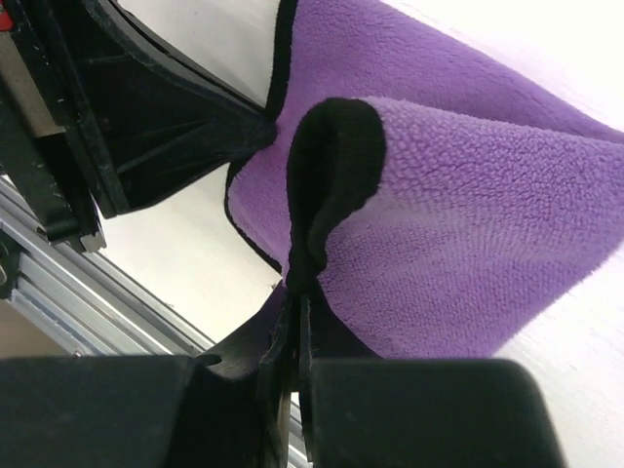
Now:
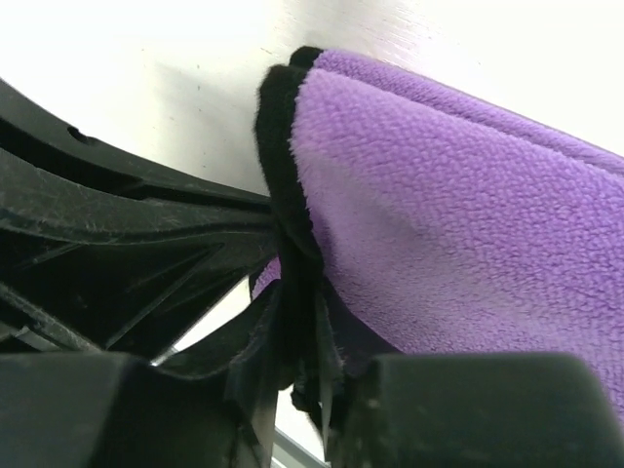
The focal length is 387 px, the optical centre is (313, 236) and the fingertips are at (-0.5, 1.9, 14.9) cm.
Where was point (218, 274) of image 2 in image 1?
[207, 151]
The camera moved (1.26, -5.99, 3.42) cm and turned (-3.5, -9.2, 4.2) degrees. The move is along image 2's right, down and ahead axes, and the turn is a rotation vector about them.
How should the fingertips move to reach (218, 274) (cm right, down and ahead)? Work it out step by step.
Match in image 1: (207, 151)
Lens distortion: small
With the camera's turn undone = (207, 151) rotated by (3.5, 9.2, -4.2) degrees = (264, 135)
Disparity in y = 135 - 274 = -139 px
Pixels from centre = 135 - 236 = -101 px
Depth = (focal length * move down - pixels from centre * move ahead) / disparity = (387 * (-5.99) - (-101) * 3.42) / (-139) = (-2318.13 - (-345.42)) / (-139) = -1972.71 / (-139) = 14.2 cm
Right of the camera = (x - centre x) * depth / focal length = (218 - 313) * 14.2 / 387 = -3.5 cm
Down from the camera = (y - centre y) * depth / focal length = (274 - 236) * 14.2 / 387 = 1.4 cm
From the fingertips = (right, down, depth) - fingertips = (-3.5, 1.4, 14.2) - (-0.5, 1.9, 14.9) = (-3.0, -0.5, -0.7) cm
Between the fingers? maybe
